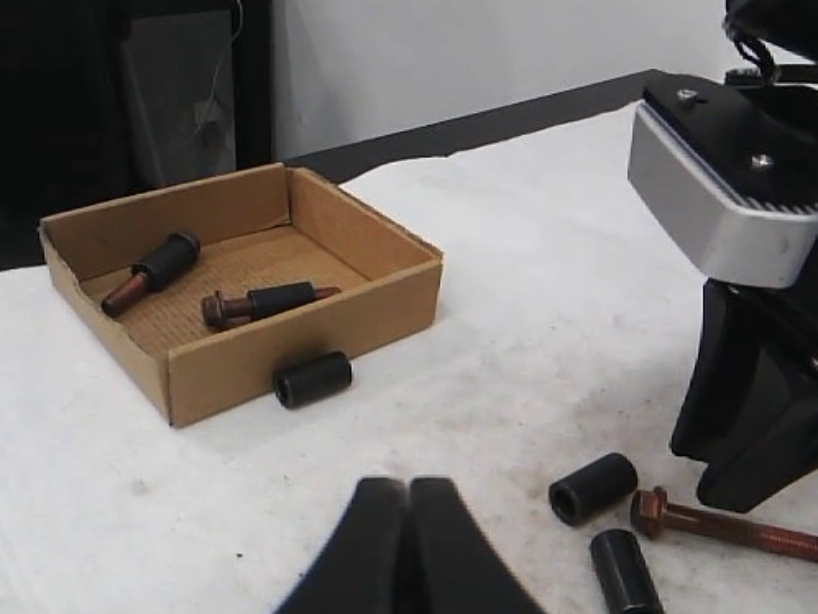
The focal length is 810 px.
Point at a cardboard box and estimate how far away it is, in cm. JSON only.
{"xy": [273, 224], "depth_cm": 51.9}
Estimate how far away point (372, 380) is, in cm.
39.5
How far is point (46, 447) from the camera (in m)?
0.35
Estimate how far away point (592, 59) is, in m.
0.91
